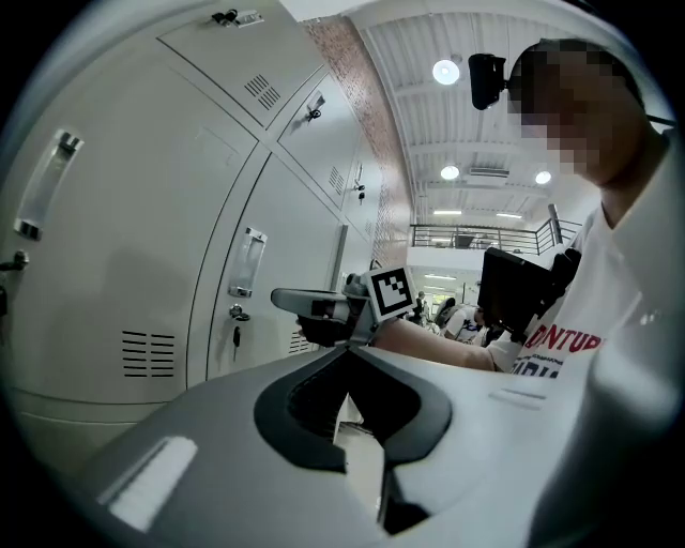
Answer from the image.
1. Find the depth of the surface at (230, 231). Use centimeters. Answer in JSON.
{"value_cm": 20}
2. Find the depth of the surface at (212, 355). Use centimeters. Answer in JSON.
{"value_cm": 18}
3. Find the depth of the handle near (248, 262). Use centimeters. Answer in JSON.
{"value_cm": 23}
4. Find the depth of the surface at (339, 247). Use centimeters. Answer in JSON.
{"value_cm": 47}
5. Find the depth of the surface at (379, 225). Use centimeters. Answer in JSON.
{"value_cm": 220}
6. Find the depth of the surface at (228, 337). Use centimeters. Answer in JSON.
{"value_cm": 21}
